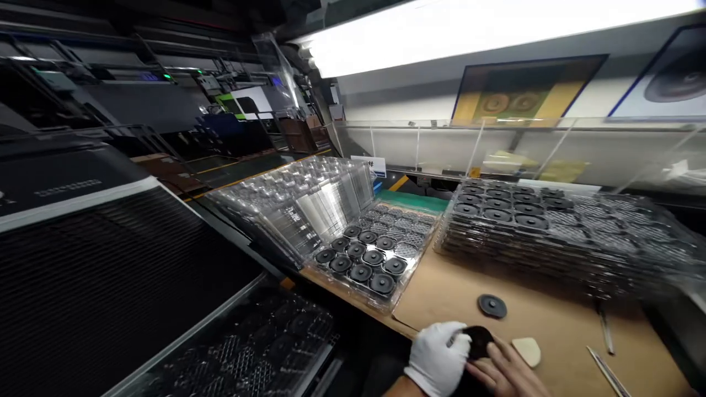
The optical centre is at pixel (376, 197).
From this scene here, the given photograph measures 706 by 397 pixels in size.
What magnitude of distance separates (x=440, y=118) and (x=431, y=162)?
22.9 centimetres

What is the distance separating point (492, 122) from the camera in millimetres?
578

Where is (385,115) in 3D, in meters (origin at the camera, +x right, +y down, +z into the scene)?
(0.040, -0.461, 0.747)

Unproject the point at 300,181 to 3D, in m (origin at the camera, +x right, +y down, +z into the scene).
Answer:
(-0.267, -0.077, 0.627)

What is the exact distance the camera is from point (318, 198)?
0.55 m

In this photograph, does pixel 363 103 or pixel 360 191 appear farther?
pixel 363 103

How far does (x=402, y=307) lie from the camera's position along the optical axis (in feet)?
1.50

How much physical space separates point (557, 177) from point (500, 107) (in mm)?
368

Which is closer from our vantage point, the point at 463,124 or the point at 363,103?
the point at 463,124

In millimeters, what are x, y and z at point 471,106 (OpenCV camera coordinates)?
(322, -408, 596)

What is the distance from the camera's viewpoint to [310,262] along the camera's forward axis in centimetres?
57.4

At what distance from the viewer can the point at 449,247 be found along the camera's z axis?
0.59 metres

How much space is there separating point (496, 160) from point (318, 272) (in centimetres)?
79.5

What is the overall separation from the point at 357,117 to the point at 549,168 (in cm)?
78.8

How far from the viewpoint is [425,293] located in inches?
18.83

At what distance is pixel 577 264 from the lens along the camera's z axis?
42.9 centimetres

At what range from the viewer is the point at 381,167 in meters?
0.91

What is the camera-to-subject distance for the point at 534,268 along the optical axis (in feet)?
1.56

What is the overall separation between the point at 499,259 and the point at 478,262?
2.26 inches

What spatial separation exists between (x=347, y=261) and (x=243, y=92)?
317.72 inches
